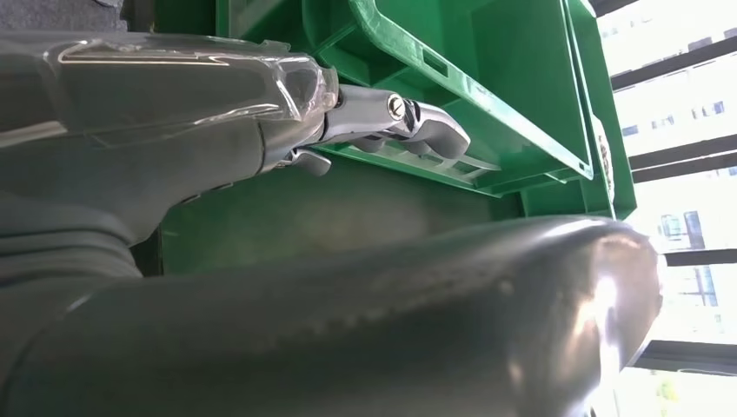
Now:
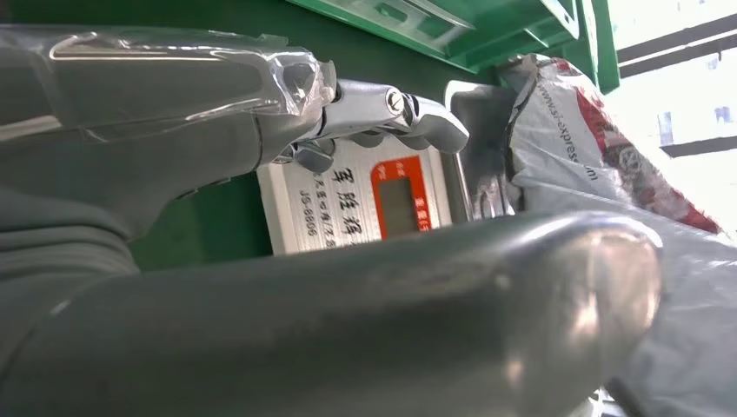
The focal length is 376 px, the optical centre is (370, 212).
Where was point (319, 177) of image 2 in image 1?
hidden
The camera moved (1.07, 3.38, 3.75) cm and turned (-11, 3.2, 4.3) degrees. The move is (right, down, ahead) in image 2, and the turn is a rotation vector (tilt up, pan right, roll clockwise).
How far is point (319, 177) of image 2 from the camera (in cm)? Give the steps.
Match in image 1: hidden, so can't triangulate
Depth by eye: about 17.4 cm
